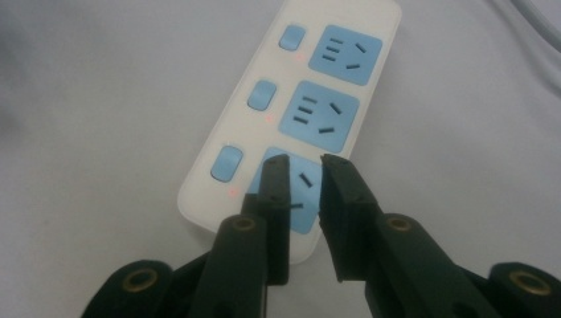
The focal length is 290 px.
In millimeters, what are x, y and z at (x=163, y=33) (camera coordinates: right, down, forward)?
(-85, -91, 208)

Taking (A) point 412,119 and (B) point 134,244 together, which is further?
(A) point 412,119

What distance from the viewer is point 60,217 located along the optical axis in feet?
0.545

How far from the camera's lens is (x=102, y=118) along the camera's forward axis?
0.187 meters

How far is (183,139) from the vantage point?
0.593ft

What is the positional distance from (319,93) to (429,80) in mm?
88

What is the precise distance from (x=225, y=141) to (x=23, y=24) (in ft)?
0.651

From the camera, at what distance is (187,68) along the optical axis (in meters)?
0.198

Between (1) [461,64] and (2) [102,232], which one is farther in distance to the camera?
(1) [461,64]

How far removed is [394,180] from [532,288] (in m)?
0.119

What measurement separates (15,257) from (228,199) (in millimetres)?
130

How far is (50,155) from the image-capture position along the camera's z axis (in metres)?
0.179

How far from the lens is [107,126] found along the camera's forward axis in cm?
18.5

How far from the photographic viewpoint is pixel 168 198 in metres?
0.169

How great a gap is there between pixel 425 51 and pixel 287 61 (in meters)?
0.105

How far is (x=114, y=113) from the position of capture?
0.188 meters

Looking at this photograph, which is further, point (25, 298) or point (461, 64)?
point (461, 64)

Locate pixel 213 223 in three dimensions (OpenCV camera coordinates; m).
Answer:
(-0.031, 0.030, 0.134)

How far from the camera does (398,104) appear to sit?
0.185 meters

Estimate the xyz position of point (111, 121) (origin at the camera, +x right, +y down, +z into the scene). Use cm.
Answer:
(-10.9, -2.4, 18.6)

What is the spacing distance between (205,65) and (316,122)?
0.319 feet
